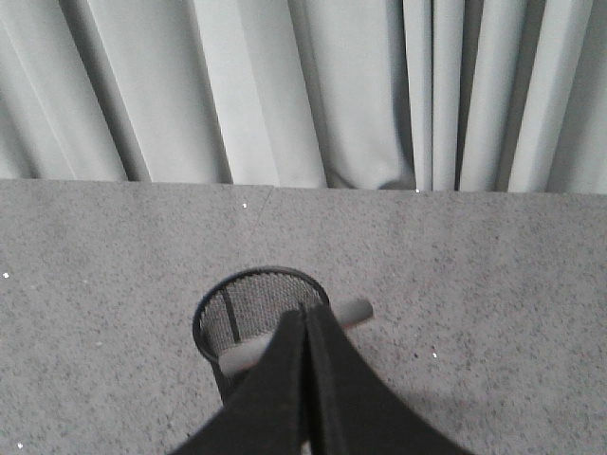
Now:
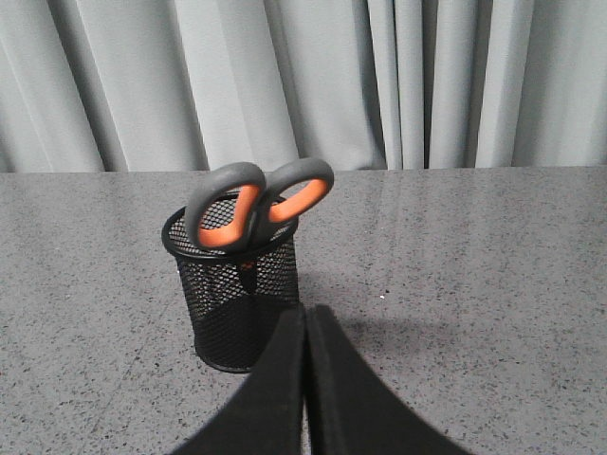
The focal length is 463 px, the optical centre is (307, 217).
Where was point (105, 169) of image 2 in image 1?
[128, 178]
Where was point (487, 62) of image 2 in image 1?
[528, 84]
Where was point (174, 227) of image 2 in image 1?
[203, 311]
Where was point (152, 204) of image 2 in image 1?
[176, 227]
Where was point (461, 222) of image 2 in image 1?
[492, 266]
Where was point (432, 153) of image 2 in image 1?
[463, 174]
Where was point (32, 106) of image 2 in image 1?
[53, 117]
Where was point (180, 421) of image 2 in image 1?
out of view
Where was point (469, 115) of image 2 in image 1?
[506, 136]
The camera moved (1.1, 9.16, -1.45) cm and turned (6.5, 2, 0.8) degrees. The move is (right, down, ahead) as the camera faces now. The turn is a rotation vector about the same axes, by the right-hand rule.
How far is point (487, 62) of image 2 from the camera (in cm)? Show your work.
Same point in image 1: (528, 84)
Lens distortion: small
Corrected for the turn = (528, 84) rotated by (-6.5, -2, -0.8) degrees = (502, 138)
Shift in y = 138 - 62 = 76 px
Pixels from centre = 138 - 217 = -79 px
Depth = (focal length * move down - pixels from centre * move ahead) / shift = (463 * 9.16 - (-79) * (-1.45)) / 76 = (4241.08 - 114.55) / 76 = 4126.53 / 76 = 54.3 cm
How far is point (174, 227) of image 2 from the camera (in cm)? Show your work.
Same point in image 1: (203, 311)
Lens distortion: small
Corrected for the turn = (203, 311) rotated by (-6.5, -2, -0.8) degrees = (184, 370)
Shift in y = 370 - 227 = 143 px
Pixels from centre = 370 - 217 = 153 px
Depth = (focal length * move down - pixels from centre * move ahead) / shift = (463 * 9.16 - 153 * (-1.45)) / 143 = (4241.08 - (-221.85)) / 143 = 4462.93 / 143 = 31.2 cm
